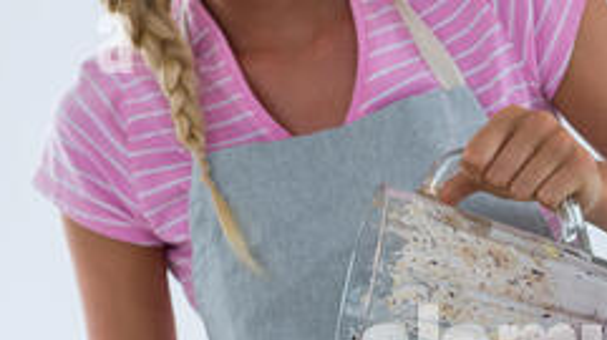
Tell me which of the shirt sleeve located at (x=94, y=162) and the blender pitcher is more distant from the lens.
the shirt sleeve
